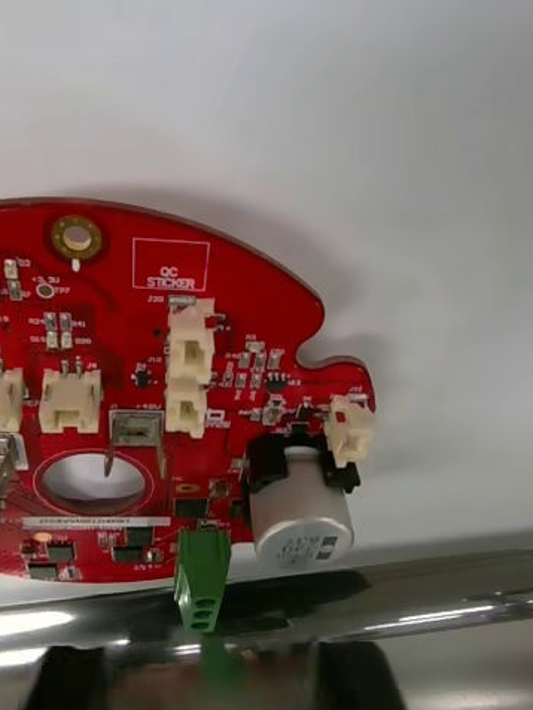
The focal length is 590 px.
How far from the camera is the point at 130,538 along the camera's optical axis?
0.369 feet

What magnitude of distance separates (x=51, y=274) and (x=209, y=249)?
20mm

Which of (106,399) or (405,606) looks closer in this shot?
(106,399)

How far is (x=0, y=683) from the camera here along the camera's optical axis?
12.2 cm

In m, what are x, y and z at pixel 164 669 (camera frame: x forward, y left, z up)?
(0.124, 0.022, -0.070)

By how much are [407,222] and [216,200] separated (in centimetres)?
2.9

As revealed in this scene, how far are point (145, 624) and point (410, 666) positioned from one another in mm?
60

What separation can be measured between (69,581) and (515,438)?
3.85 inches

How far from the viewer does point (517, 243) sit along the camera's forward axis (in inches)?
3.76

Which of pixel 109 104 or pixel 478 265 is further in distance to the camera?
pixel 478 265

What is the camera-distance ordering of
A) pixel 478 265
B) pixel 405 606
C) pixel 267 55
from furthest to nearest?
pixel 405 606
pixel 478 265
pixel 267 55

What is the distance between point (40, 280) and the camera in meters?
0.072

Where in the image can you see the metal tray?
(472, 582)

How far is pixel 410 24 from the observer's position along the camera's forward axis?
0.077 metres

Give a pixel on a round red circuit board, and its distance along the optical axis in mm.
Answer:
[128, 375], 84 mm

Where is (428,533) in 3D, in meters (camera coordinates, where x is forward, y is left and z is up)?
(0.131, -0.036, -0.040)

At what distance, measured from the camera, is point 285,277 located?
0.077 metres

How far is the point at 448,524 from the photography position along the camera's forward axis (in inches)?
5.11

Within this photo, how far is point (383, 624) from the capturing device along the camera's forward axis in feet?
0.433
